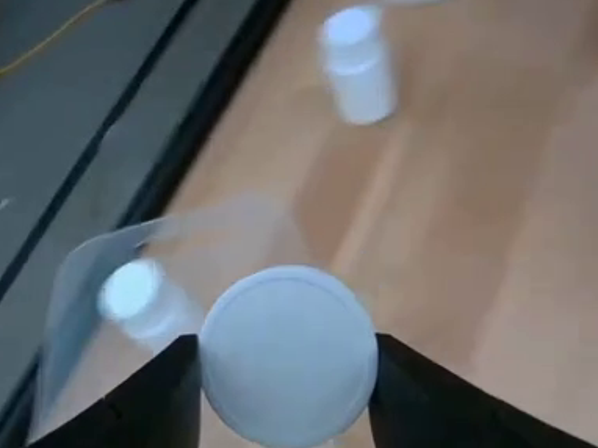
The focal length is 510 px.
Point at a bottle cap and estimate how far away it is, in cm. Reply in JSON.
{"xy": [351, 43], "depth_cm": 30.7}
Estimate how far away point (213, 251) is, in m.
0.353
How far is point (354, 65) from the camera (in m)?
0.318
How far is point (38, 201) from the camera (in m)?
1.776
